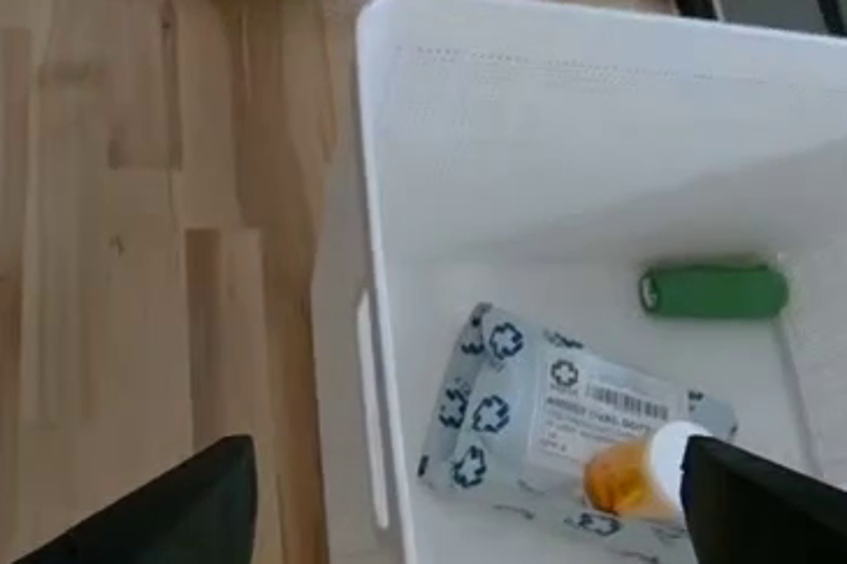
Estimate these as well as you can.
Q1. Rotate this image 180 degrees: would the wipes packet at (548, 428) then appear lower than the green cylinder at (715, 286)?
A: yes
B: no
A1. B

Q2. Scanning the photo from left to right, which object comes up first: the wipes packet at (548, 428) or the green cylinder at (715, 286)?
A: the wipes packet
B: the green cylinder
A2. A

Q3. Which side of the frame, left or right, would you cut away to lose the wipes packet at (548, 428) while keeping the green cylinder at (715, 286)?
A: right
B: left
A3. B

